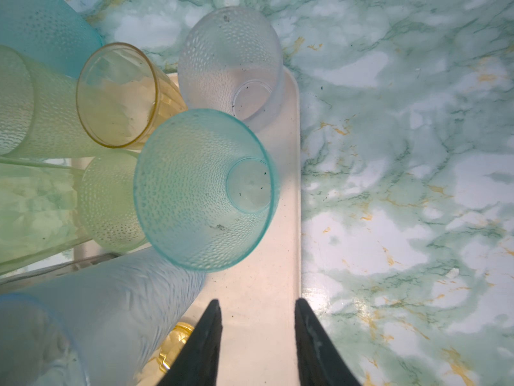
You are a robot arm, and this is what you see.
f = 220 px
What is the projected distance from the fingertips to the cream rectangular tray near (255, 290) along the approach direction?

Roughly 9.4 centimetres.

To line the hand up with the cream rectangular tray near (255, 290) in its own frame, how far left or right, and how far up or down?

0.1 centimetres to the right, 10.3 centimetres down.

